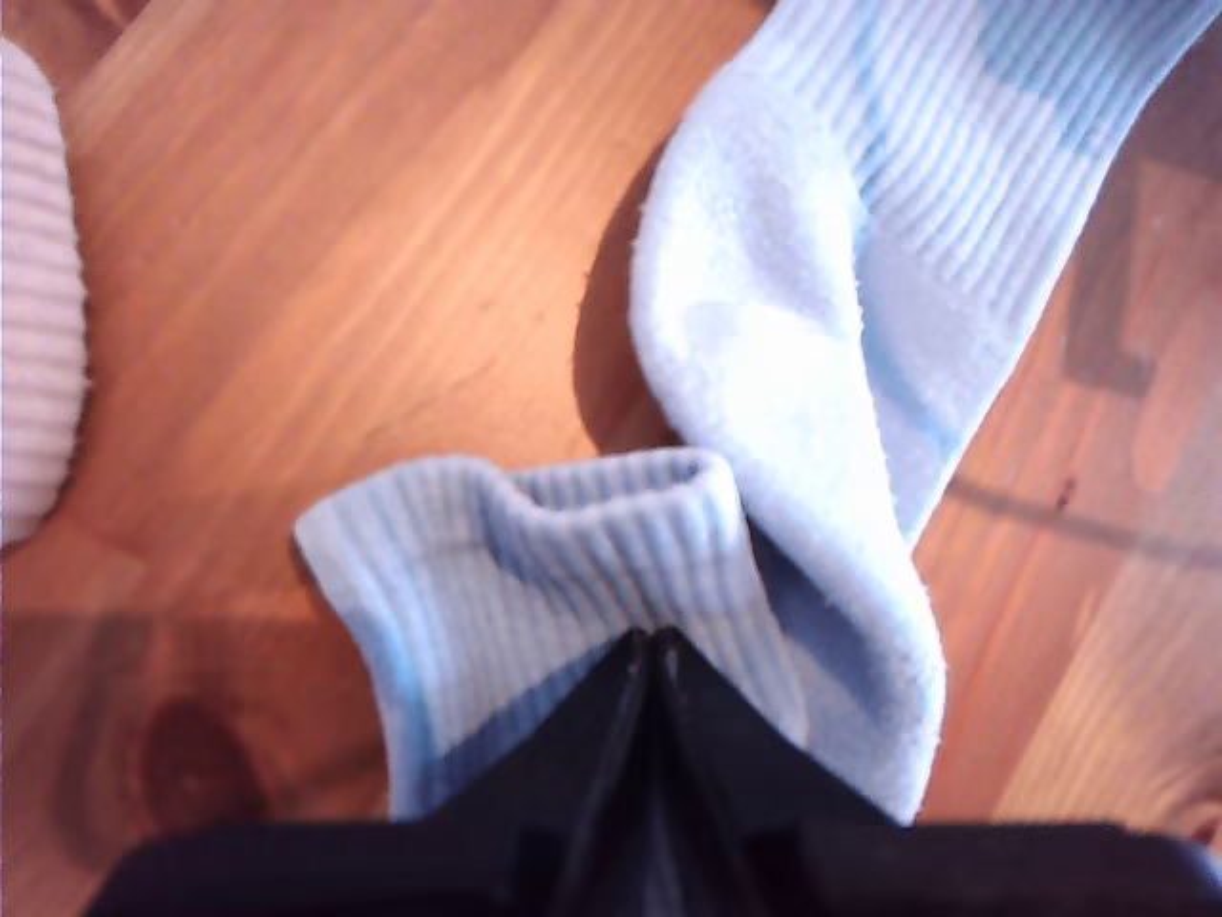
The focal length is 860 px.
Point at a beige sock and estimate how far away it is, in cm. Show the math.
Location: (35, 308)
Edges: (44, 77), (44, 514)
Apparent size = 514 - 77 = 437 px
Real size ≈ 6.0 cm
Distance = focal length × real size / apparent size = 860 × 6.0 / 437 = 11.8 cm
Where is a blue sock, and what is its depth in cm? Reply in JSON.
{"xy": [556, 575], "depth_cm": 12.0}
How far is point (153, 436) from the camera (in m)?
0.124
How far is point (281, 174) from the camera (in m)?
0.129
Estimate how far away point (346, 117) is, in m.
0.132
